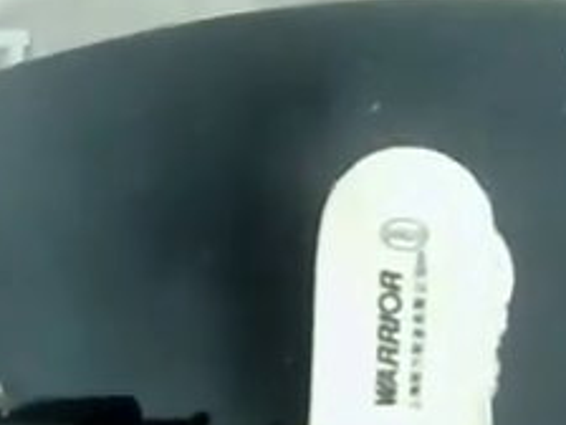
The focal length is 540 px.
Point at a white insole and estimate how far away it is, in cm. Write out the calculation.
Position in the image: (413, 269)
Opposite edges: (308, 420), (490, 423)
Size in the image = sqrt((490 - 308)**2 + (423 - 420)**2) = 182 px
True size ~ 7.0 cm
Distance = focal length * true size / size in the image = 540 * 7.0 / 182 = 20.8 cm
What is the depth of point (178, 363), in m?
0.416
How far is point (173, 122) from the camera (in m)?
0.357
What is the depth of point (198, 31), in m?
0.333
